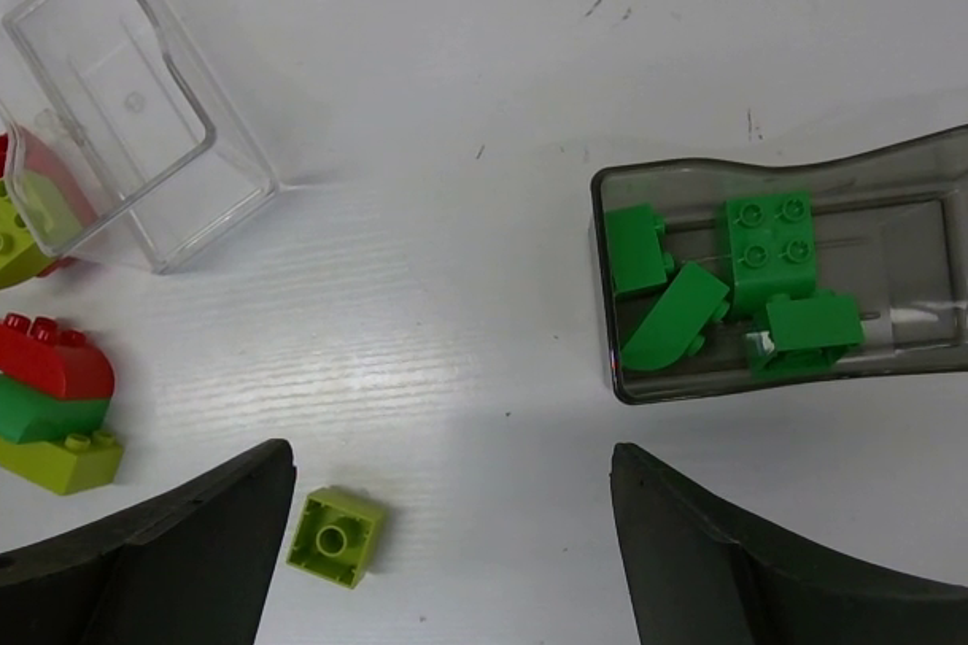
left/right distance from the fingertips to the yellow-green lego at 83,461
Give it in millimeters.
165 mm left
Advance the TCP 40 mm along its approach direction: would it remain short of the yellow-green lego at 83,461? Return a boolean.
true
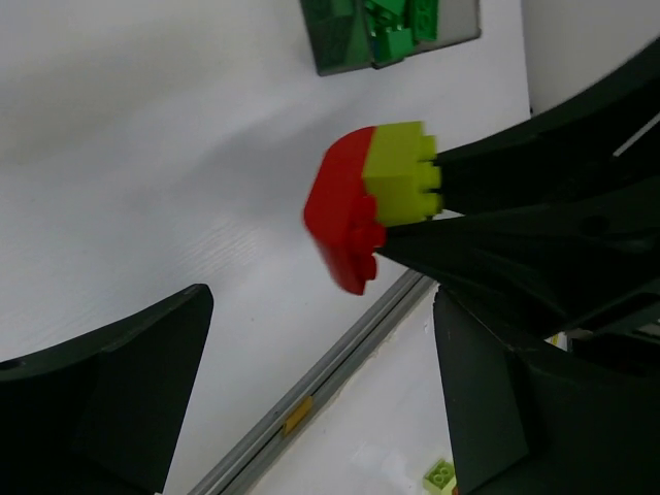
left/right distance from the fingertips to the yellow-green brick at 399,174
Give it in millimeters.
31 mm right
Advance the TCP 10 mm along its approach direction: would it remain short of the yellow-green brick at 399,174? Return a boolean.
true
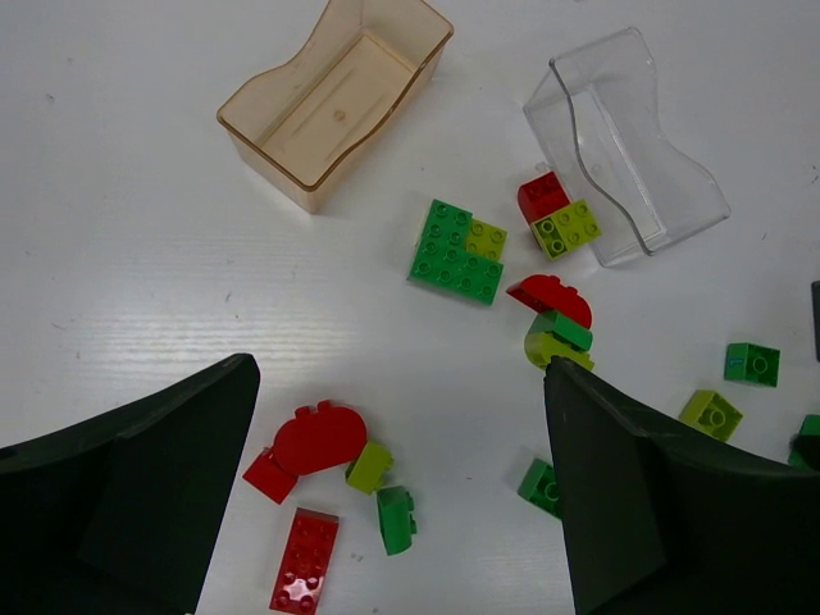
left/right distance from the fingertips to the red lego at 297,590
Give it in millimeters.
69 mm left
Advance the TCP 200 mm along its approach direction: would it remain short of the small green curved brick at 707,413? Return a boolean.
false
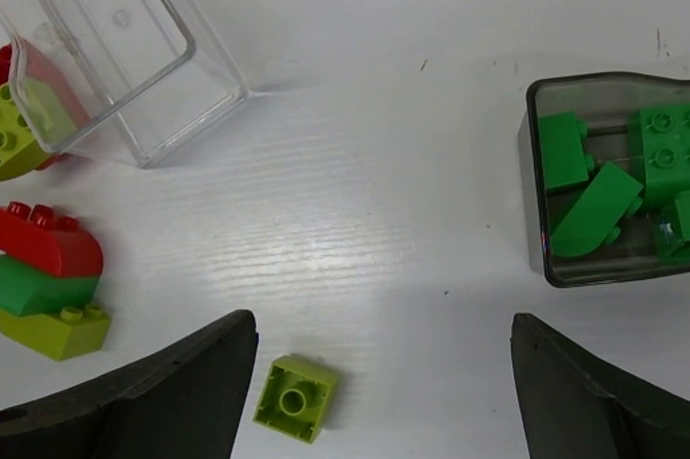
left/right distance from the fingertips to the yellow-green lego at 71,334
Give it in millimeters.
158 mm left
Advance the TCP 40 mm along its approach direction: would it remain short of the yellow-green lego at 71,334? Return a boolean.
true
